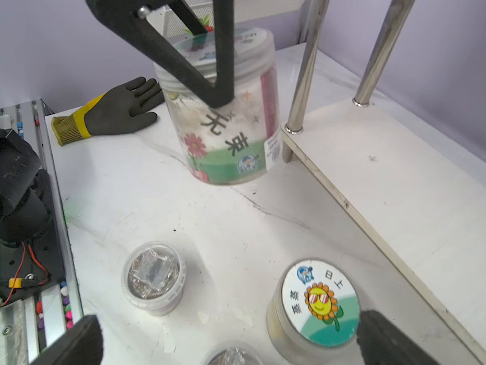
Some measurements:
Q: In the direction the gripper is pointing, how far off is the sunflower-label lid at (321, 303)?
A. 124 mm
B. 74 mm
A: A.
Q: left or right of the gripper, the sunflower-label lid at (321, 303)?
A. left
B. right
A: B.
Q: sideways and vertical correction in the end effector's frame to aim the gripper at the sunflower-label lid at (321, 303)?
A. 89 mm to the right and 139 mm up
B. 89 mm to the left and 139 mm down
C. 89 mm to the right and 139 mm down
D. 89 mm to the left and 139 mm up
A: C.
